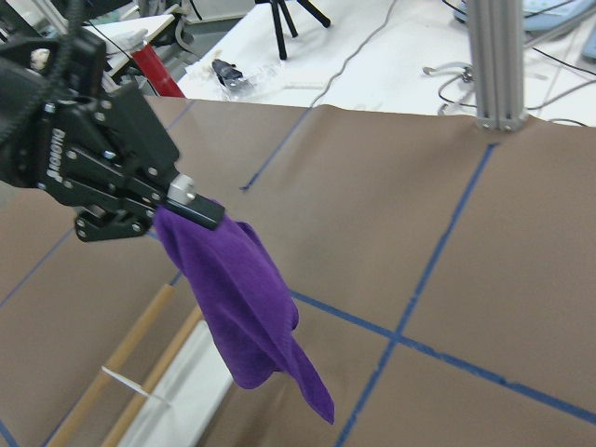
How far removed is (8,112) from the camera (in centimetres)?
27.0

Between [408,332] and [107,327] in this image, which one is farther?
[107,327]

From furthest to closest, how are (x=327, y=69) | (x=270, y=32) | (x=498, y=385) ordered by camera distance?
(x=270, y=32), (x=327, y=69), (x=498, y=385)

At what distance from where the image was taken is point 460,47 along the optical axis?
1028 millimetres

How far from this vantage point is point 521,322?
0.486 meters

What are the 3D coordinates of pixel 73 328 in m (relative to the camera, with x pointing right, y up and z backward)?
(-0.414, -0.195, -0.788)

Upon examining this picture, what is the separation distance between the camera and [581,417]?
41.1cm

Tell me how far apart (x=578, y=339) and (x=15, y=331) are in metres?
0.949

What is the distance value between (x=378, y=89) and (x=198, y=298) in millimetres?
863

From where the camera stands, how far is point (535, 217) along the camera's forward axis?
0.560 metres

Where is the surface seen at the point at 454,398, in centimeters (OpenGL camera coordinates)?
(16.9, -19.1, -46.6)

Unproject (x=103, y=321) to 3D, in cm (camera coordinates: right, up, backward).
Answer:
(-34.8, -17.7, -76.6)

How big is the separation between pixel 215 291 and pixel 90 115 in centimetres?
14.5

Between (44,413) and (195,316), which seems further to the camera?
(44,413)

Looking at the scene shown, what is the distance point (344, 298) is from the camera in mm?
599

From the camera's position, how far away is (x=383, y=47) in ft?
3.809

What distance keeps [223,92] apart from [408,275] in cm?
95.1

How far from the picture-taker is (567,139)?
61.5cm

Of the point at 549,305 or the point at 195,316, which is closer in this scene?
the point at 549,305

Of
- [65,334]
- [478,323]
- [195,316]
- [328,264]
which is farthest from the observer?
[65,334]

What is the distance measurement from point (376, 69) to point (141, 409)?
3.047ft

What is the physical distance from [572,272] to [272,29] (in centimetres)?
131.4

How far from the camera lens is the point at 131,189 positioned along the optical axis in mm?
280
